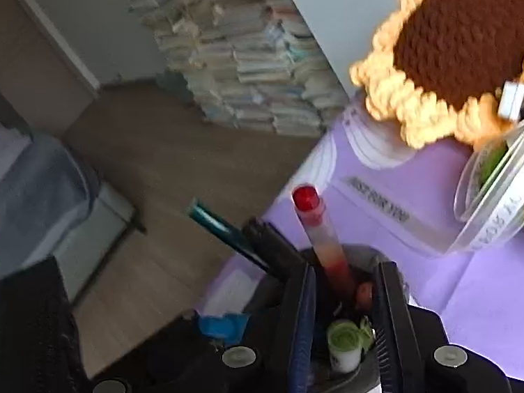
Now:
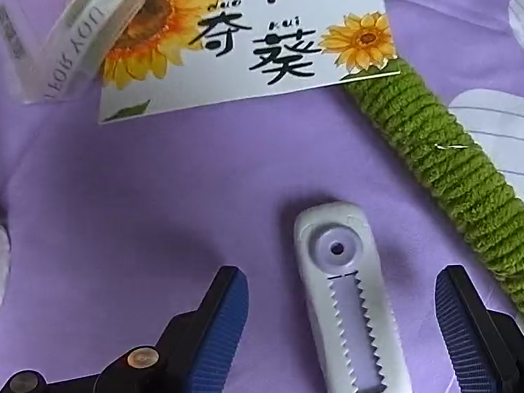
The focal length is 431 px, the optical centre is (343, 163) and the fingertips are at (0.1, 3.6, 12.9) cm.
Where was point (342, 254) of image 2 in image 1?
out of view
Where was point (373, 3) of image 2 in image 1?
out of view
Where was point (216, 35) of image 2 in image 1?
out of view
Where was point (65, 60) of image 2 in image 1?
[499, 220]
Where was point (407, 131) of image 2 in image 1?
out of view
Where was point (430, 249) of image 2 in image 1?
out of view
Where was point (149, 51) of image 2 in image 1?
out of view
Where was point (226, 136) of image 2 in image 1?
out of view
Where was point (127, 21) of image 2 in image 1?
out of view
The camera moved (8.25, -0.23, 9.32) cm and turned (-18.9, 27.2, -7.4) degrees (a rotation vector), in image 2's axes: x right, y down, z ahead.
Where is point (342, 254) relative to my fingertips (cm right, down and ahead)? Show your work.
In image 1: out of view, so can't triangulate
Depth by eye ≈ 12.3 cm
Right of the camera = (x − centre x) × depth ÷ focal length = (342 − 343) × 12.3 ÷ 431 = 0.0 cm
Down from the camera = (y − centre y) × depth ÷ focal length = (254 − 163) × 12.3 ÷ 431 = 2.6 cm
Offset = (right, down, depth) − fingertips = (0.0, 2.6, 12.3) − (0.1, 3.6, 12.9) = (-0.1, -1.0, -0.6) cm
Would closing now pinch that exact spot? maybe
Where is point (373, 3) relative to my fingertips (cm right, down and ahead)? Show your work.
In image 1: out of view, so can't triangulate
Depth by eye ≈ 14.6 cm
Right of the camera ≈ 1.1 cm
Down from the camera ≈ -5.7 cm
Offset = (right, down, depth) − fingertips = (1.1, -5.7, 14.6) − (0.1, 3.6, 12.9) = (1.0, -9.3, 1.7) cm
Would closing now pinch that exact spot? no
